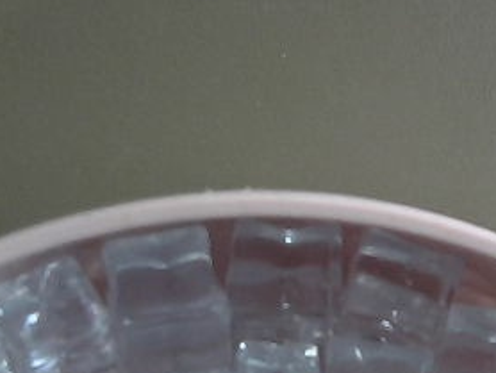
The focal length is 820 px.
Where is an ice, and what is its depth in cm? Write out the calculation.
Location: (284, 270)
Edges: (227, 279), (341, 282)
Apparent size = √((341 - 227)² + (282 - 279)²) = 114 px
Real size ≈ 2.4 cm
Distance = focal length · real size / apparent size = 820 · 2.4 / 114 = 17.3 cm
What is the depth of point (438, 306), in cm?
17.5
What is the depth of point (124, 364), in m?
0.17
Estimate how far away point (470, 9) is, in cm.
21.3
